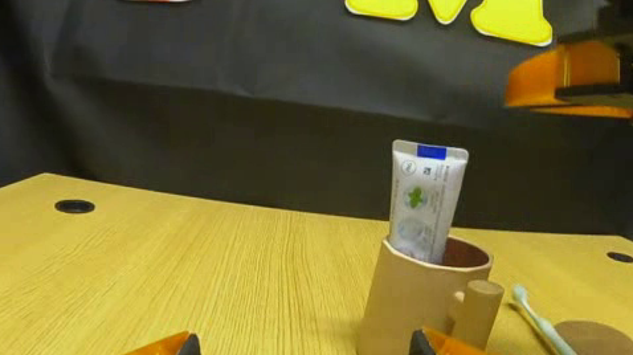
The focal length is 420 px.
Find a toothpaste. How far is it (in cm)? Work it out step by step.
Position in the image: (427, 163)
Edges: (392, 193), (454, 207)
Size in pixels = √((454 - 392)² + (207 - 193)²) = 64 px
True size ≈ 3.8 cm
Depth = focal length · true size / size in pixels = 420 · 3.8 / 64 = 24.9 cm
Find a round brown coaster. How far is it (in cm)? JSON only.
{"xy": [603, 346], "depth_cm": 28.0}
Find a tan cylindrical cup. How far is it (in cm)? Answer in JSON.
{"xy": [415, 286], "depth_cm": 23.4}
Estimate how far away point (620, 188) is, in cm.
62.0
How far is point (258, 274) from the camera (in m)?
0.39
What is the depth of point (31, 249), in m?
0.33
